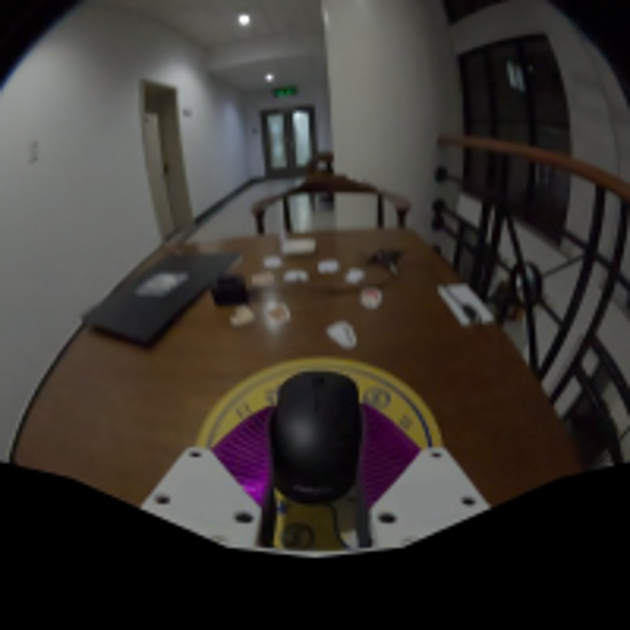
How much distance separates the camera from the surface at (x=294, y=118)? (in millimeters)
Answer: In camera coordinates, the surface at (x=294, y=118) has a depth of 5468 millimeters.
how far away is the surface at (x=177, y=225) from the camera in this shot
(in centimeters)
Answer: In camera coordinates, the surface at (x=177, y=225) has a depth of 342.9 centimeters.
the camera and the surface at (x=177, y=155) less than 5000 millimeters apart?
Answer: yep
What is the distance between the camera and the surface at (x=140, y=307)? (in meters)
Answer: From the lens, the surface at (x=140, y=307) is about 0.412 meters away.
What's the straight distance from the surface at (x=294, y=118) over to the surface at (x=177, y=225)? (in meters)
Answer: distance from the surface at (x=294, y=118) to the surface at (x=177, y=225) is roughly 4.331 meters
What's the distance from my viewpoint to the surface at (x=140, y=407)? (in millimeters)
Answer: The surface at (x=140, y=407) appears at a camera distance of 255 millimeters.
